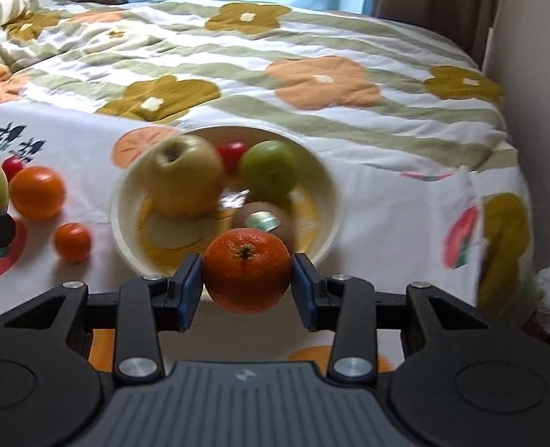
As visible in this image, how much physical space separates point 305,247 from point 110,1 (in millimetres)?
1720

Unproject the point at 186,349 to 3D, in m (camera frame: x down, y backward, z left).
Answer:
(0.093, -0.251, 0.062)

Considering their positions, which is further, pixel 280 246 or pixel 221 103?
pixel 221 103

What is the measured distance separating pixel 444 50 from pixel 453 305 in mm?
1206

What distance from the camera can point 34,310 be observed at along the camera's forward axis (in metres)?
0.076

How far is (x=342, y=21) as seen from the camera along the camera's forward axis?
1.048m

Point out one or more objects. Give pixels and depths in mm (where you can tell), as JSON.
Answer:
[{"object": "kiwi", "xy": [264, 222]}, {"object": "fruit-print cloth", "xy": [67, 138], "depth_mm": 398}, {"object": "yellow apple", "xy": [183, 180], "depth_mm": 284}, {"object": "small green apple", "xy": [271, 170], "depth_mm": 309}, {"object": "small red fruit", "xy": [12, 168]}, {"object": "flowered quilt", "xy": [288, 69], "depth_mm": 859}]

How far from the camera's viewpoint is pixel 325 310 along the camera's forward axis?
0.333 feet

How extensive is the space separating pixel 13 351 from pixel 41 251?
291 mm

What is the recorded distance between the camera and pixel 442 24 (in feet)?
3.840

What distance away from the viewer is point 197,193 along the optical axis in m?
0.291

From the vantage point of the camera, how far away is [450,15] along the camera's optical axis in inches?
44.71

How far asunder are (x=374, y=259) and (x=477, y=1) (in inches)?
51.49

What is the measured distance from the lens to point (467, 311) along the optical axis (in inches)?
3.16

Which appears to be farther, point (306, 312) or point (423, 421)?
point (306, 312)

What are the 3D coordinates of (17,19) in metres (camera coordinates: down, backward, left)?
(-0.759, -0.985, 0.990)

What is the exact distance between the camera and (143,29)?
103.0cm

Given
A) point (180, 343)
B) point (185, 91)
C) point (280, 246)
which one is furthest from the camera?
point (185, 91)
